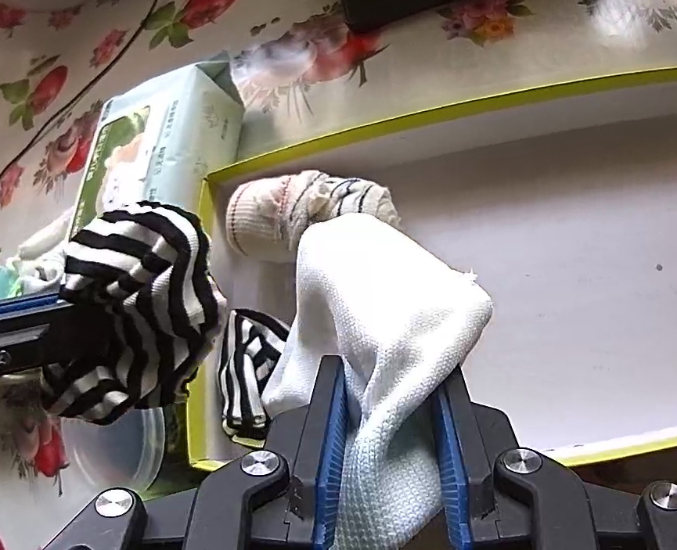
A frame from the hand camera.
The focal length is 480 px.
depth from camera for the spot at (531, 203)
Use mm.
207mm
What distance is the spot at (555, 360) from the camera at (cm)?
18.5cm
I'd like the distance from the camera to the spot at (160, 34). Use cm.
39.1cm
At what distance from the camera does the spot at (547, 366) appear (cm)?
18.5cm
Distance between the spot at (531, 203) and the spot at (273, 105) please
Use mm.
177mm
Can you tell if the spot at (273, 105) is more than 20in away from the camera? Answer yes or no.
no
